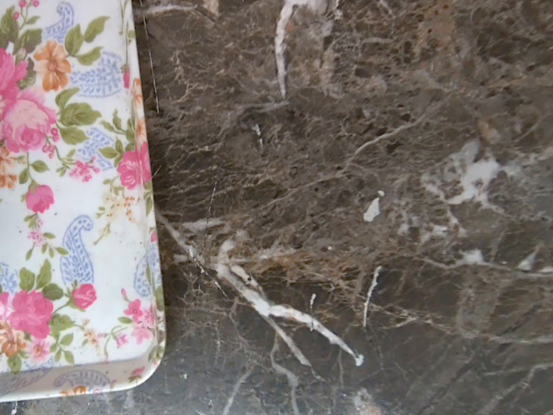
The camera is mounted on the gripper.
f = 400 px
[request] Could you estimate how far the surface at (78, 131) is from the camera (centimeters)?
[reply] 19.8 cm
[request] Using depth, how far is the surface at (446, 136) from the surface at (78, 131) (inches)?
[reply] 7.1 in
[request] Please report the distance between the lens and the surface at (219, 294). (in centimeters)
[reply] 19.5 cm
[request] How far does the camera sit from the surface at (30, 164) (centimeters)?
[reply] 19.6 cm
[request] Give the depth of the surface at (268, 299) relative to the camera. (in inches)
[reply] 7.7 in
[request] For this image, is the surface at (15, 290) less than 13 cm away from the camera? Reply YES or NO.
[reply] NO
